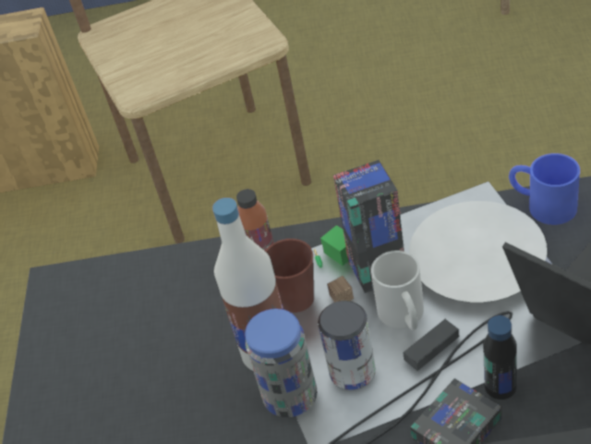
- the cup at column 290, row 264 range from camera: 4.8 feet
- range to the point at column 62, row 191: 9.2 feet
- camera proximity the point at column 3, row 74 vs the mug at column 550, row 197: The mug at column 550, row 197
- depth of the point at column 371, row 199: 4.4 feet
- est. distance the cup at column 290, row 264 to the mug at column 550, row 197: 1.3 feet
- distance the bottle at column 254, row 218 to the point at column 371, row 199: 0.7 feet
- the bottle at column 254, row 218 depth estimate: 4.9 feet
